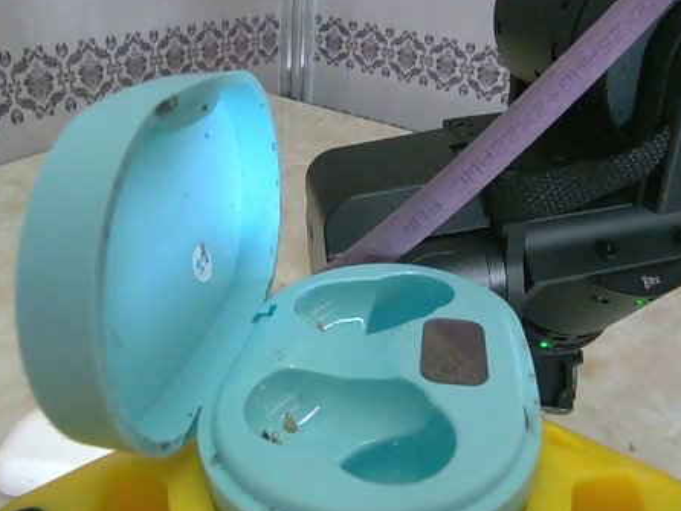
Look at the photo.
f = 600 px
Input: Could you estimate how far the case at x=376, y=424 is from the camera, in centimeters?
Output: 7.4
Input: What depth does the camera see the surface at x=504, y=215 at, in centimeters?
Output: 16.8
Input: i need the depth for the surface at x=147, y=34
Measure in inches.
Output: 27.0
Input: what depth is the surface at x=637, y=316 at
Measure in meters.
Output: 0.435
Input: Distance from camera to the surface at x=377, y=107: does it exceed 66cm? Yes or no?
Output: Yes.
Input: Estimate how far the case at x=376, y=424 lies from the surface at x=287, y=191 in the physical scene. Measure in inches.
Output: 20.3
